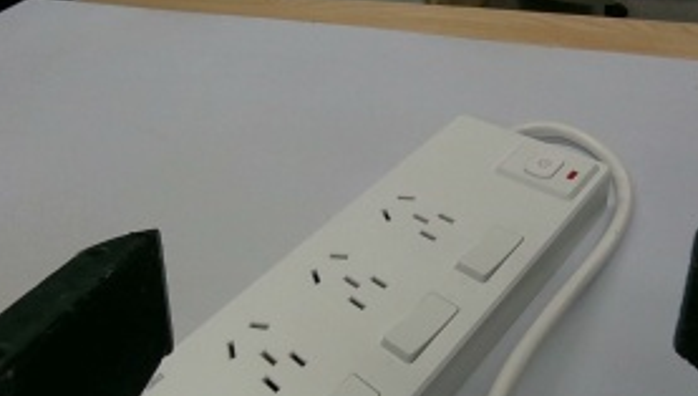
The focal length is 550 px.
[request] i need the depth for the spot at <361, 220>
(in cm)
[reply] 24.5
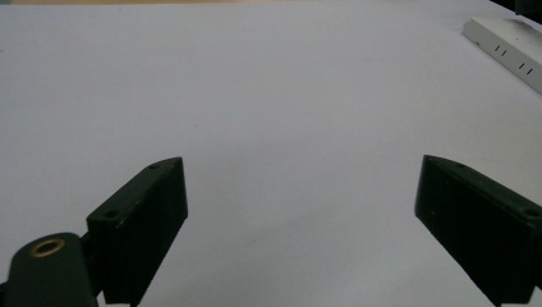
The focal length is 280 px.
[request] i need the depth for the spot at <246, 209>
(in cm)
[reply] 17.0
